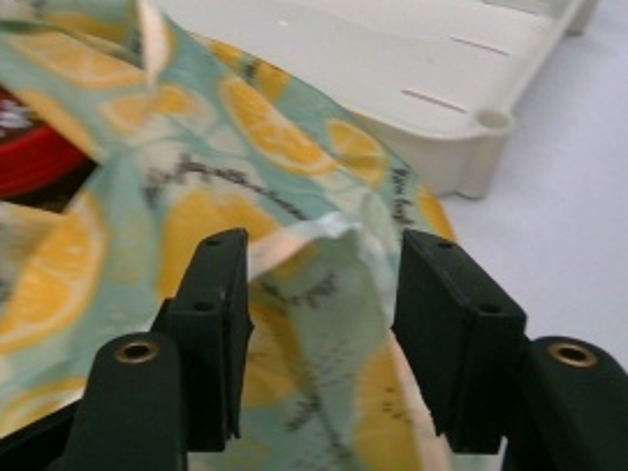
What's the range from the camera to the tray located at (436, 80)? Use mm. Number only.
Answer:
281
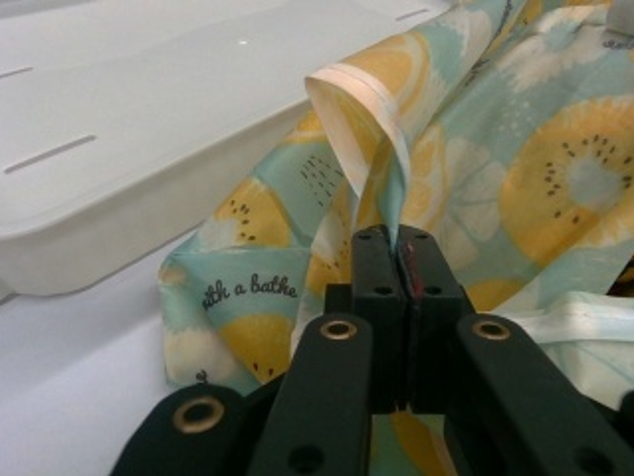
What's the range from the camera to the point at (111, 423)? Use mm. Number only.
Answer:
123
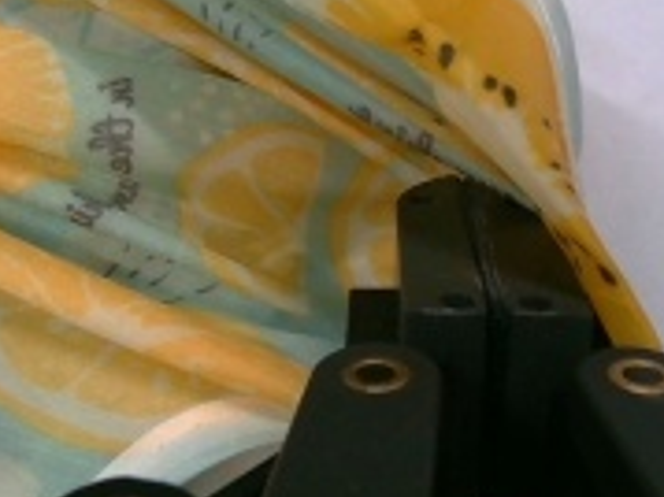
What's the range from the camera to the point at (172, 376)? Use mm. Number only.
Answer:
92
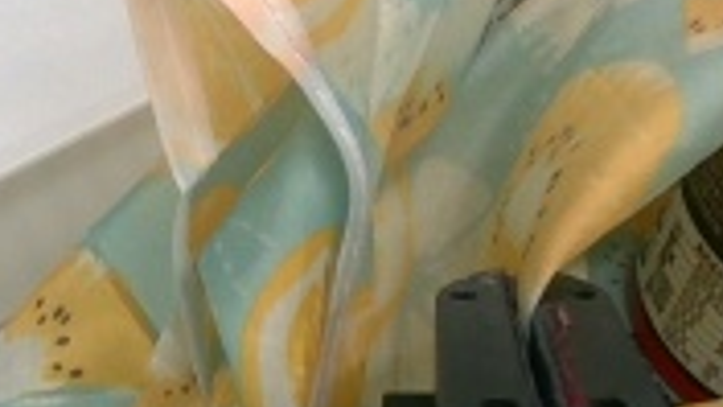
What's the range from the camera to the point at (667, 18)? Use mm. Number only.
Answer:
114
